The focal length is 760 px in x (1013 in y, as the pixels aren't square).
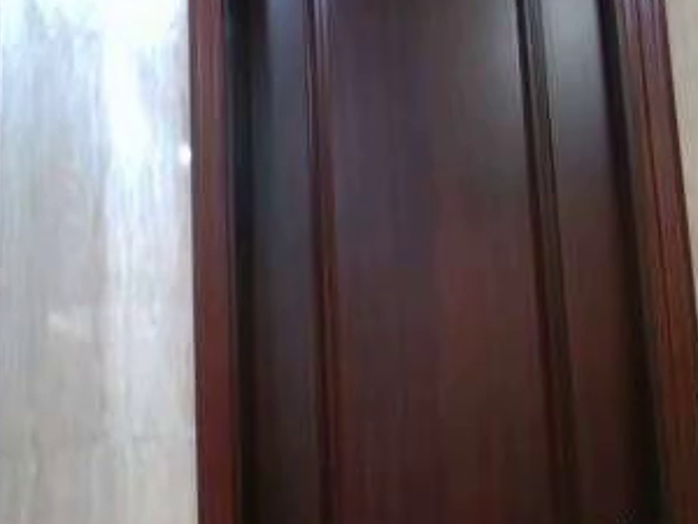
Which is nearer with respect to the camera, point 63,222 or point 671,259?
point 671,259

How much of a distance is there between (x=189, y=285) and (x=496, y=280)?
555mm

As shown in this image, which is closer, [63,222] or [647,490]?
[647,490]

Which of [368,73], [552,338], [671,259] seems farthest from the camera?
[368,73]

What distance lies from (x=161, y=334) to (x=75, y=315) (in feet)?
0.56

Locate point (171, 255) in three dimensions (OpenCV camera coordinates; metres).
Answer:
(-0.320, -0.007, 1.382)

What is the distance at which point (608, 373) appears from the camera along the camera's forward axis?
131.6 centimetres

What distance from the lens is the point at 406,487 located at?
132.1cm

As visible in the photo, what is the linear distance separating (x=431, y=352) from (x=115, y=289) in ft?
1.91

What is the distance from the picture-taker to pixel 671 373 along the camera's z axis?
1200 millimetres

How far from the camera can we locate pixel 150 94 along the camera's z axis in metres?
1.45

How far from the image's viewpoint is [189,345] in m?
1.34

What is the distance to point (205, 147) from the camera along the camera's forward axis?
138.4 centimetres

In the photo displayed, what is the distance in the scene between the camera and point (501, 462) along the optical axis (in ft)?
4.30

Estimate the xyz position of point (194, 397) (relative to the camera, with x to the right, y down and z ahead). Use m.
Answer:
(-0.270, 0.180, 1.320)

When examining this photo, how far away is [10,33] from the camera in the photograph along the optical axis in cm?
152.6

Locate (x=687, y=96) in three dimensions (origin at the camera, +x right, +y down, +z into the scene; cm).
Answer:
(56.8, -20.4, 129.5)

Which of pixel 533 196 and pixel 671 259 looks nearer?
pixel 671 259

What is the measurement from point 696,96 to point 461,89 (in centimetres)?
40.8

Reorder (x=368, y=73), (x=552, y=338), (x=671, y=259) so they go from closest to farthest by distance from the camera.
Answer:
(x=671, y=259)
(x=552, y=338)
(x=368, y=73)

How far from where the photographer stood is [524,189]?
140.8 cm

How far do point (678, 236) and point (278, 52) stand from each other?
783mm
